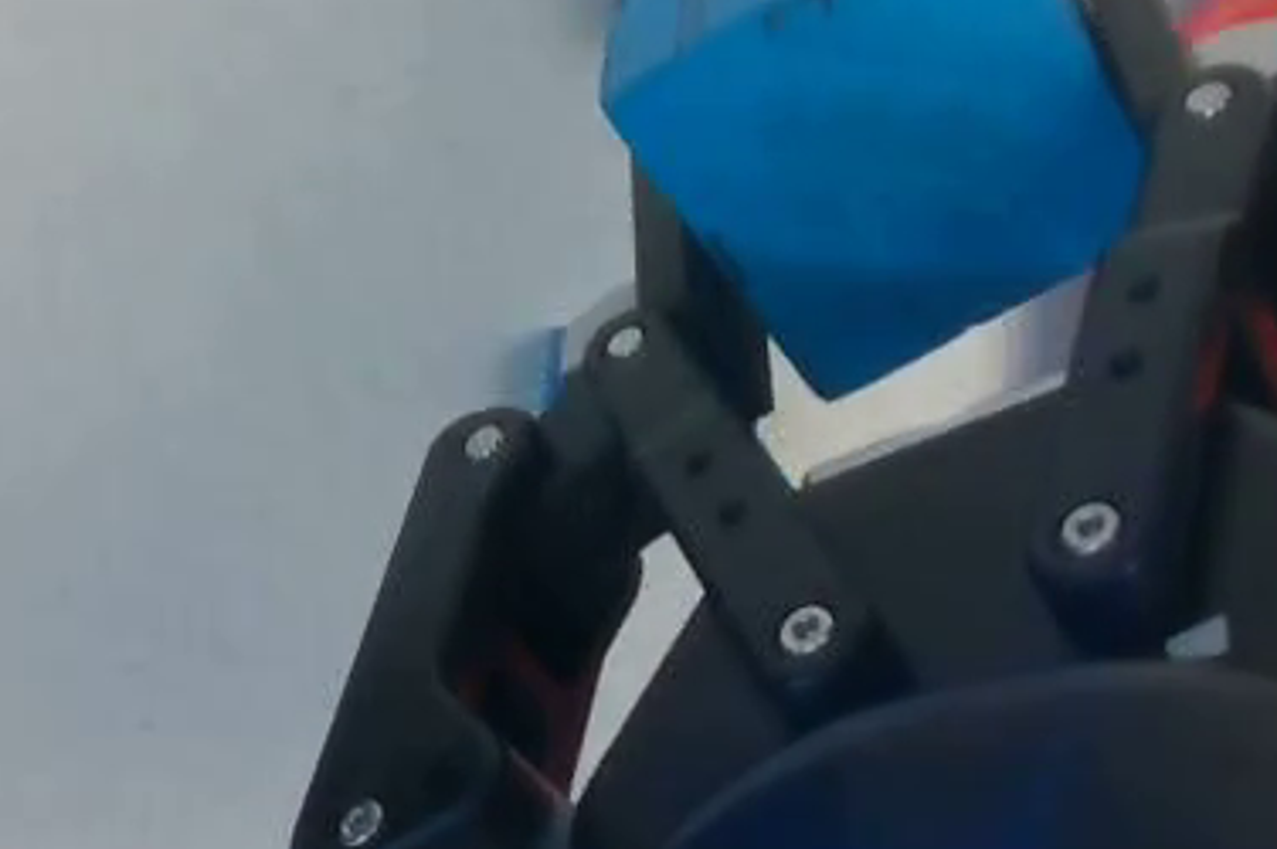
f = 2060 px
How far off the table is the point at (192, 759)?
Its height is 0.0in.
